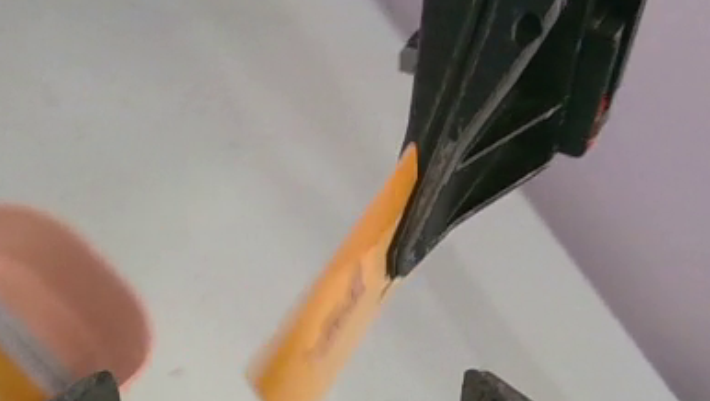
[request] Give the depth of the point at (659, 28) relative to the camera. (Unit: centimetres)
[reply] Estimated at 81.9 centimetres.
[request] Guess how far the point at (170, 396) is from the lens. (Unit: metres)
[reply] Somewhere near 0.382 metres.
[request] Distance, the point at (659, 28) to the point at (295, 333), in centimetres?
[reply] About 71.6 centimetres, straight-line.
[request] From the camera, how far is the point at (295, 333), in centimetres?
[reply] Its depth is about 20.6 centimetres.
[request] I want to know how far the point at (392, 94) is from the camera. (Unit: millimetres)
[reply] The camera is 784 millimetres from the point at (392, 94).
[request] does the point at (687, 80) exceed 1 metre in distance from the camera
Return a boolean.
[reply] False
